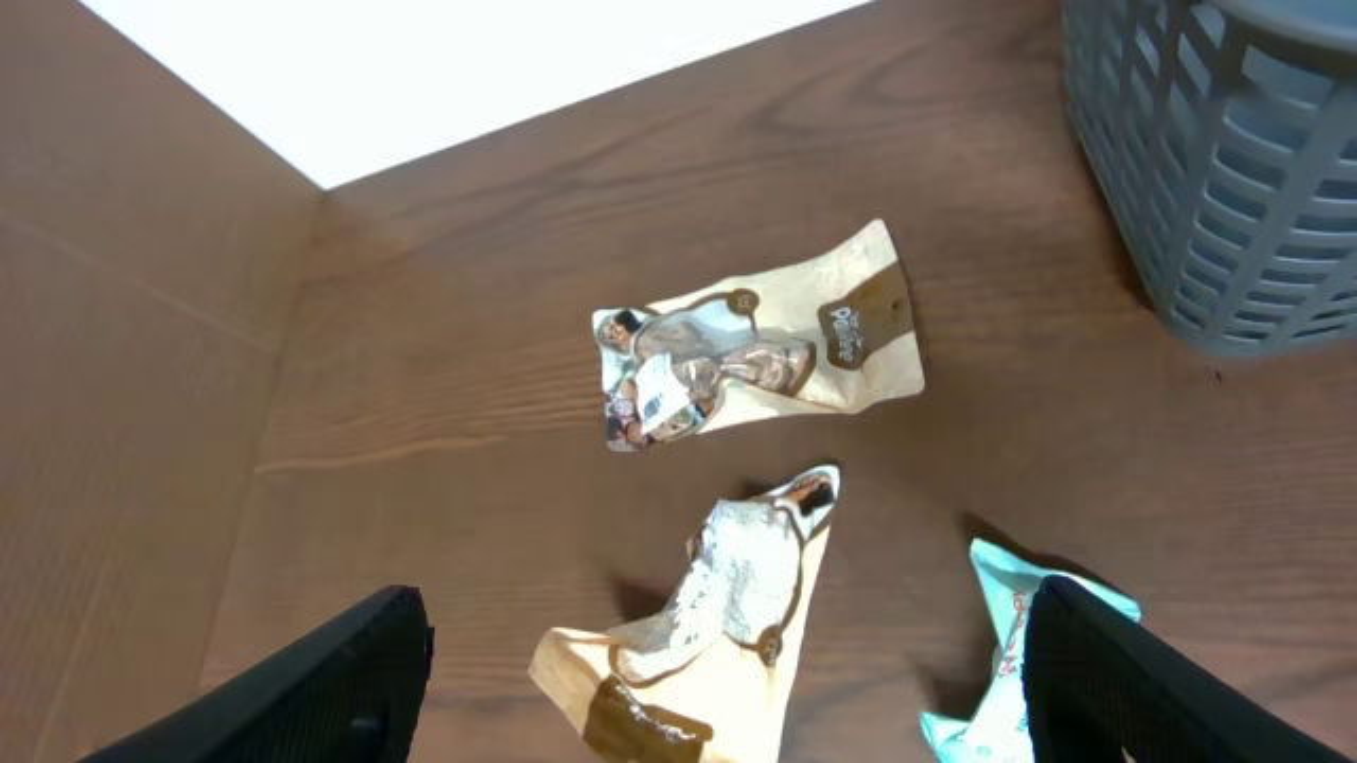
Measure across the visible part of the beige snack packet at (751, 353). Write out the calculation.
Actual size ≈ 21.2 cm
Edges: (605, 400), (908, 303)
Size in the image = √((908 - 605)² + (400 - 303)²) = 318 px
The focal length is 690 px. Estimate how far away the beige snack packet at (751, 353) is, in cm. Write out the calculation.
Distance = focal length × actual size / size in the image = 690 × 21.2 / 318 = 46.0 cm
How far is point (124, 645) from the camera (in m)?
0.539
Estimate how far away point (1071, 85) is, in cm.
44.1
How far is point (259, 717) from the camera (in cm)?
6.5
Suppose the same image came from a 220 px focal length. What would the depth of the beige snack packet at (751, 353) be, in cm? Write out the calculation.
Distance = focal length × actual size / size in the image = 220 × 21.2 / 318 = 14.7 cm
